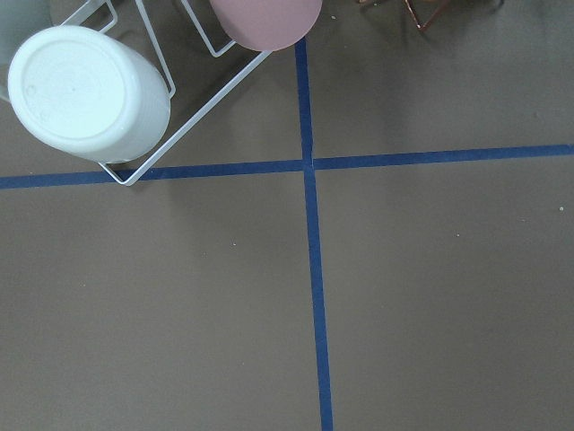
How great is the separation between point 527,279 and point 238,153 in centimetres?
27.4

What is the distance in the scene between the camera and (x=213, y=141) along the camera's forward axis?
355 millimetres

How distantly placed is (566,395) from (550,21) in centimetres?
33.3

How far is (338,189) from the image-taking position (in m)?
0.358

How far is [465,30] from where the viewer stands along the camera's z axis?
0.367m

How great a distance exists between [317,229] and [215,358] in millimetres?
140

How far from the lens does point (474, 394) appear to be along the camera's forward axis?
1.183 ft

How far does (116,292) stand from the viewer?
351 mm

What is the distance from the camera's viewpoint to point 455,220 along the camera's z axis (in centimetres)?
36.2

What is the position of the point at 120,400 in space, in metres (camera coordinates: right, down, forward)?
(-0.140, 0.153, 0.349)

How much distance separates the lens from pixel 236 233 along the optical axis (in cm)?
35.4

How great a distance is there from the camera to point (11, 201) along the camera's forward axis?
0.348 metres

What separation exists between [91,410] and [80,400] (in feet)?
0.042

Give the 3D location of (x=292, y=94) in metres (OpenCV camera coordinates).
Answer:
(0.005, -0.106, 0.358)

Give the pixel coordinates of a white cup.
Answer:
(89, 92)
